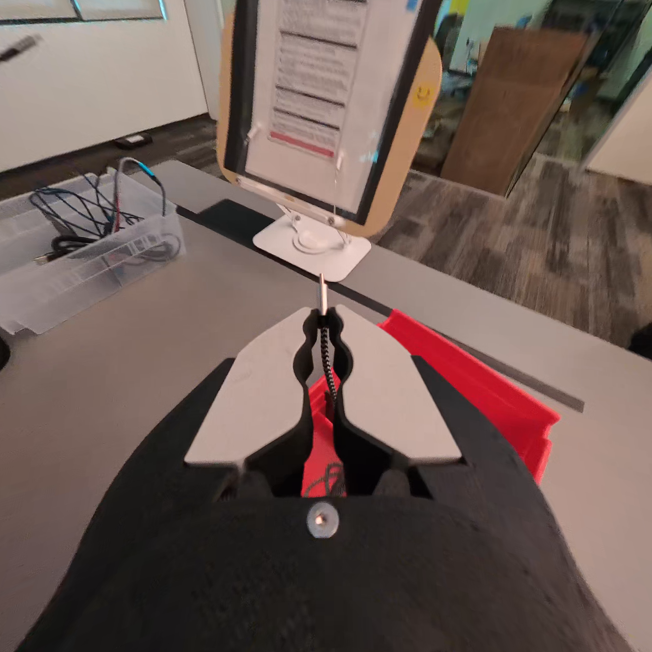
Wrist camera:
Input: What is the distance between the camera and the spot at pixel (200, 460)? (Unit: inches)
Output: Estimated at 2.5 in.
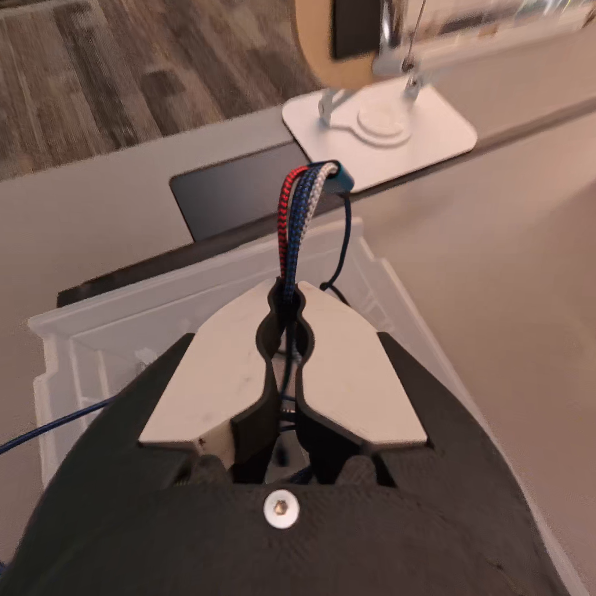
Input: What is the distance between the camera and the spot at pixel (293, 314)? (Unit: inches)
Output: Estimated at 5.0 in.
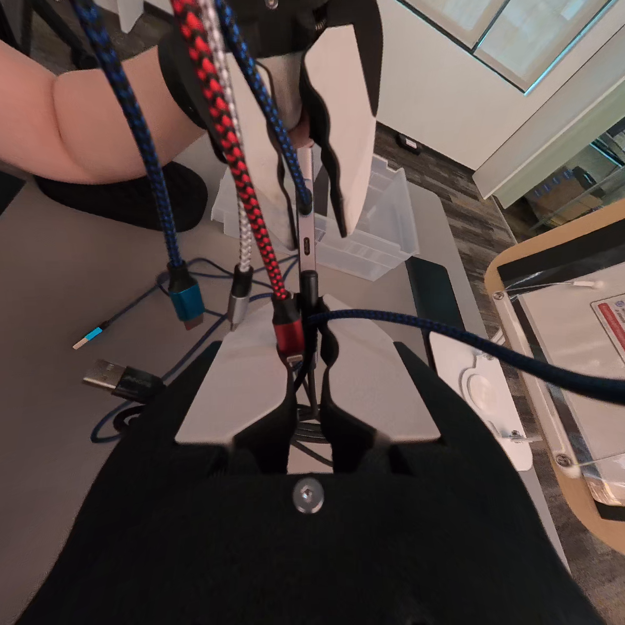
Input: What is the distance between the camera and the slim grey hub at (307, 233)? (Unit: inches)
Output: Estimated at 4.7 in.
